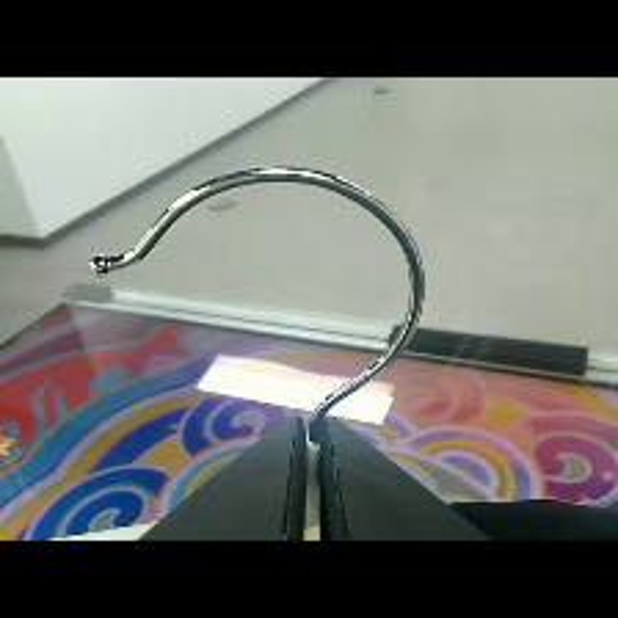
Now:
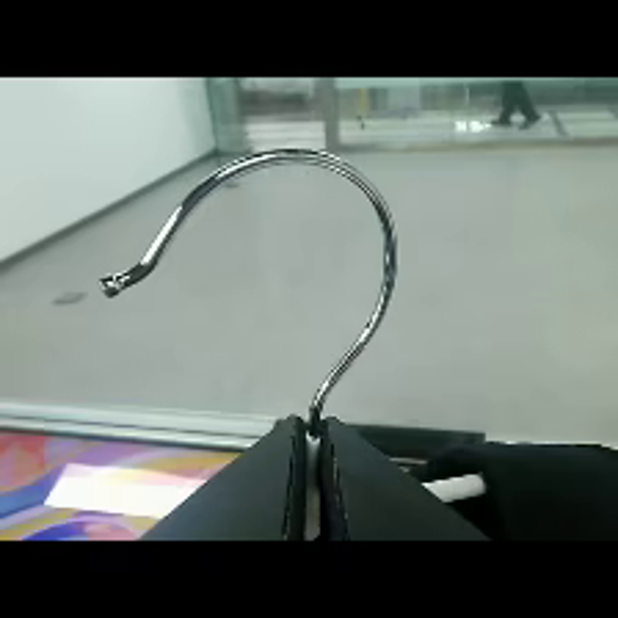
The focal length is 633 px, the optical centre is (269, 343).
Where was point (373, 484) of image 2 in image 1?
on the gripper
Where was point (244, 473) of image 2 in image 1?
on the gripper
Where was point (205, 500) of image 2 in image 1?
on the gripper
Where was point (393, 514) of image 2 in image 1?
on the gripper
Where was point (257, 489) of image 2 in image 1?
on the gripper
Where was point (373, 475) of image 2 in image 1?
on the gripper
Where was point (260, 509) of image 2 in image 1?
on the gripper
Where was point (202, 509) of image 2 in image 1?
on the gripper
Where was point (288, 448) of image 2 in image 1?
on the gripper
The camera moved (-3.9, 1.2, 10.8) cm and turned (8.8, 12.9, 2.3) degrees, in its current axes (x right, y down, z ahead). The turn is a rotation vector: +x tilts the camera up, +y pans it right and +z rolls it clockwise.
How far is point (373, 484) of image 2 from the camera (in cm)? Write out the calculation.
Match in image 1: it moves with the camera, so can't triangulate
Depth: about 12.2 cm
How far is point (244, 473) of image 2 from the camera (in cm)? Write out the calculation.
Match in image 1: it moves with the camera, so can't triangulate
Depth: about 12.7 cm
